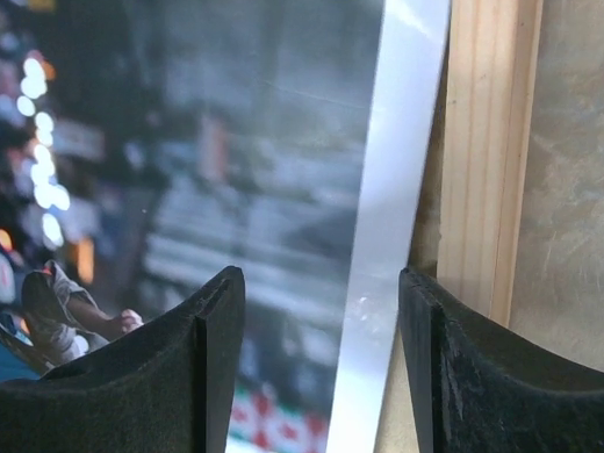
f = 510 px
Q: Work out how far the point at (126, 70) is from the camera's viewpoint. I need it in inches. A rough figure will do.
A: Approximately 7 inches
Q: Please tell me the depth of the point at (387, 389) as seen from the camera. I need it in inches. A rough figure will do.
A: Approximately 7 inches
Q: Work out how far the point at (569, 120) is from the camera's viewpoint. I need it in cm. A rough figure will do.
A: Approximately 13 centimeters
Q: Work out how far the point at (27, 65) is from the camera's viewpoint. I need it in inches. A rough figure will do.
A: Approximately 7 inches
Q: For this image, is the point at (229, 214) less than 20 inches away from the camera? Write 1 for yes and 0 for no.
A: 1
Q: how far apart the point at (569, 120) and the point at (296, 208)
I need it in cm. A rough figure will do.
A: Approximately 8 centimeters
